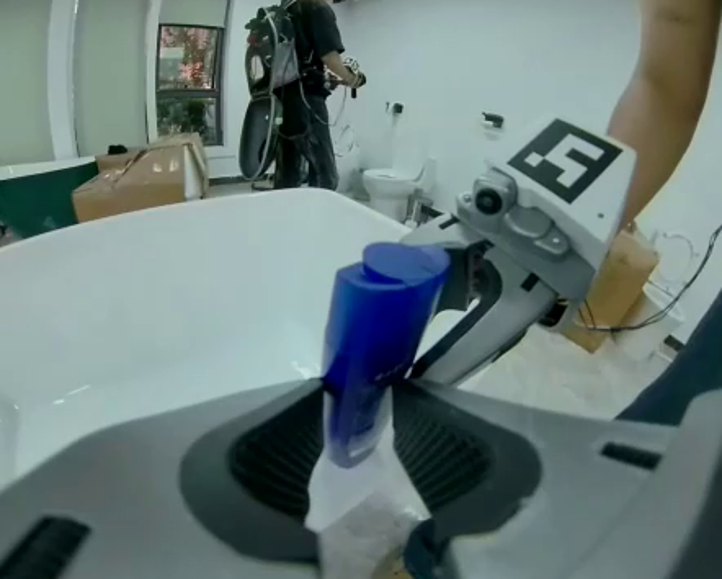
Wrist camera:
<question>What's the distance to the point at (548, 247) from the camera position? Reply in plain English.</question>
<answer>The point at (548, 247) sits 10 cm from the camera.</answer>
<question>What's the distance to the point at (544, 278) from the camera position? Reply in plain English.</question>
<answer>The point at (544, 278) sits 11 cm from the camera.</answer>
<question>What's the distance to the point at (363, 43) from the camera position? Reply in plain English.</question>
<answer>The point at (363, 43) sits 204 cm from the camera.</answer>
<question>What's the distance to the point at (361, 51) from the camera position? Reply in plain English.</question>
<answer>The point at (361, 51) sits 211 cm from the camera.</answer>
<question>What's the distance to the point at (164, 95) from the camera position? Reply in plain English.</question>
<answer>The point at (164, 95) sits 164 cm from the camera.</answer>
